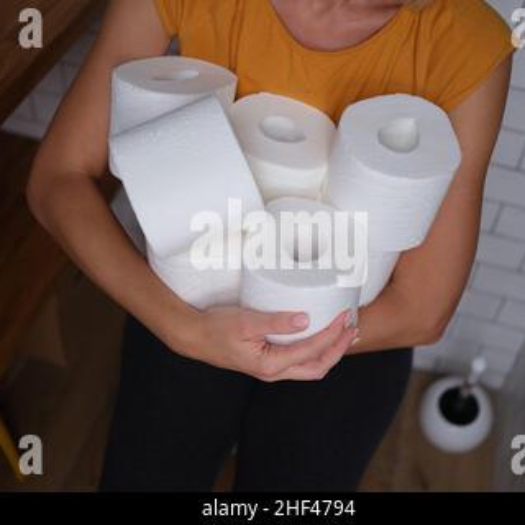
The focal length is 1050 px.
Input: The toilet brush holder @ [456, 412] from the white toilet paper roll @ [184, 174], distance? Answer in a sentence.
Output: It comes to 91 centimeters.
Input: The black leggings @ [248, 417] from the spot at [522, 302], distance? Answer in a sentence.
Output: It comes to 59 centimeters.
Input: The spot at [192, 384] from the spot at [286, 451], distance? Answer in a sentence.
Output: It comes to 13 centimeters.
Input: What's the z-distance of the black leggings from the camera? Answer in a sentence.
Output: The camera is 121 centimeters from the black leggings.
Input: What's the extra depth of the spot at [522, 302] beyond the white toilet paper roll @ [184, 174]? Answer in a sentence.
Output: My estimate is 71 centimeters.
Input: Let me know the depth of the toilet brush holder. Tell me briefly.
Output: Depth: 167 centimeters.
Input: Where along the depth axis is the spot at [515, 200], counting from the camera? Tell me briefly.
Output: Somewhere near 145 centimeters.
